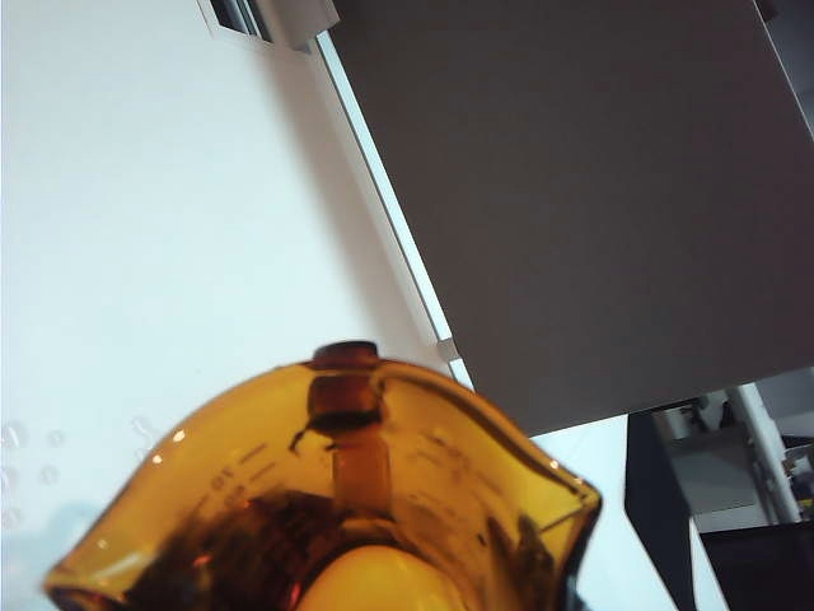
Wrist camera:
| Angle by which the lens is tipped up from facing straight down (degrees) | 60 |
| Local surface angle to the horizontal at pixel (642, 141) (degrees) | 89 |
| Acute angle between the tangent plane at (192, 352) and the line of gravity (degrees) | 90 |
